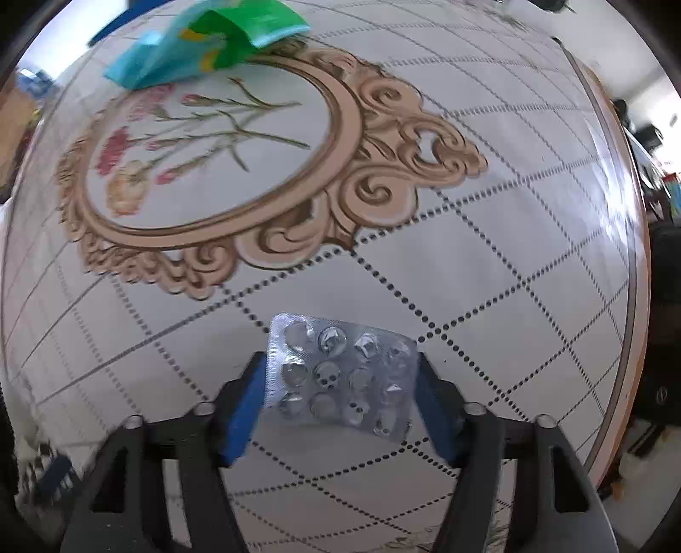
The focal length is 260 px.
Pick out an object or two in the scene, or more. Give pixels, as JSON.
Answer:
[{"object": "emptied blister pack", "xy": [340, 374]}, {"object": "crumpled blue-and-green wrapper", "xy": [199, 46]}]

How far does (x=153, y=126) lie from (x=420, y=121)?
0.192 meters

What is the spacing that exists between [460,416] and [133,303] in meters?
0.182

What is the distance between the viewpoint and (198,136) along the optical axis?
134mm

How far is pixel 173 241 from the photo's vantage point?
133mm

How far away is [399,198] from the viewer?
0.427 ft

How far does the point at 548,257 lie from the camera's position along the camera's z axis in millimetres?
128

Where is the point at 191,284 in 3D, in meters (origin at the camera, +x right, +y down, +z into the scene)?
(-0.081, -0.003, 0.131)

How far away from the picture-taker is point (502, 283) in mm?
129

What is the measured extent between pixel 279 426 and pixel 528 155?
234mm

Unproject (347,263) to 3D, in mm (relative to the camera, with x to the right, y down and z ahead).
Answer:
(4, -13, 130)

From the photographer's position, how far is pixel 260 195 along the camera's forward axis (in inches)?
5.18

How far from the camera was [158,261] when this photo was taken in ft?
0.434

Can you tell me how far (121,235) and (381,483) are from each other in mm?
233

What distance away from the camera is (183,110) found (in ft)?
0.441
